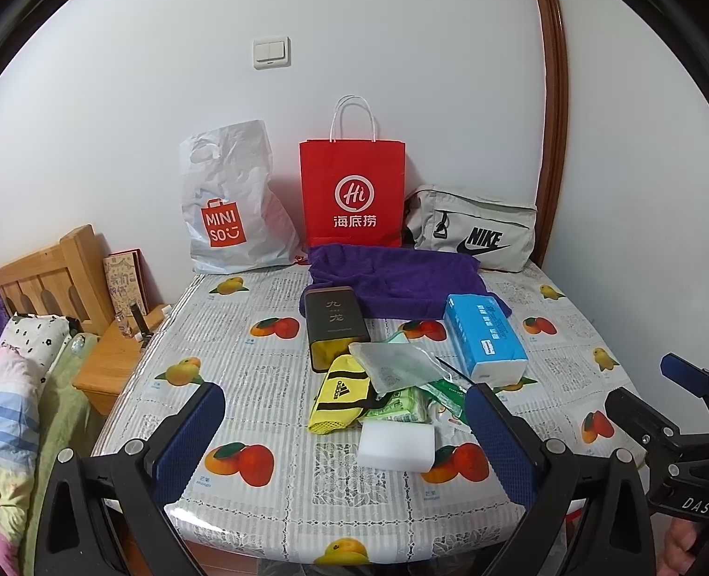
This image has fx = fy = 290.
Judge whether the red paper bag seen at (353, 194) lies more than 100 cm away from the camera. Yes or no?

No.

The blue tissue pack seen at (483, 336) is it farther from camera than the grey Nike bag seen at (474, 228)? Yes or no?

No.

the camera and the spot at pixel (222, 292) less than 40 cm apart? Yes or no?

No.

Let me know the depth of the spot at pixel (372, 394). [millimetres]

About 310 mm.

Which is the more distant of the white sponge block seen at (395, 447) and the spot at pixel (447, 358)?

The spot at pixel (447, 358).

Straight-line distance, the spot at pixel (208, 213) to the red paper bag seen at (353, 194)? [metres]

About 0.312 m.

